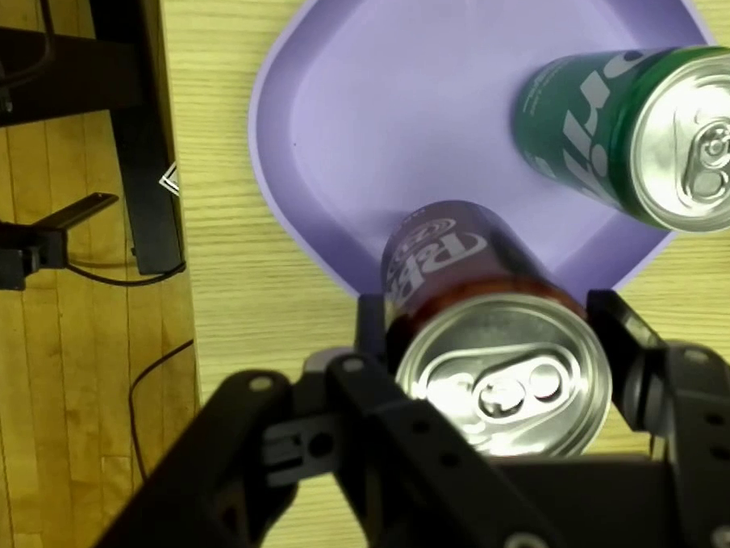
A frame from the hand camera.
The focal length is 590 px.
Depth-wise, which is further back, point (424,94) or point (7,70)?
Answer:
point (7,70)
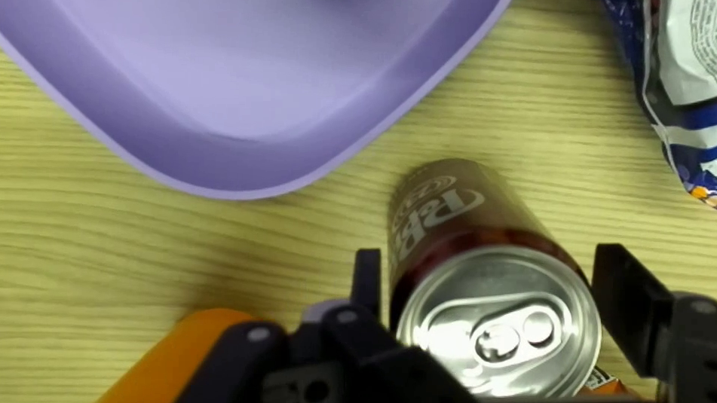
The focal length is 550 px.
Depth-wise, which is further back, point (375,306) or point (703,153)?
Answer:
point (703,153)
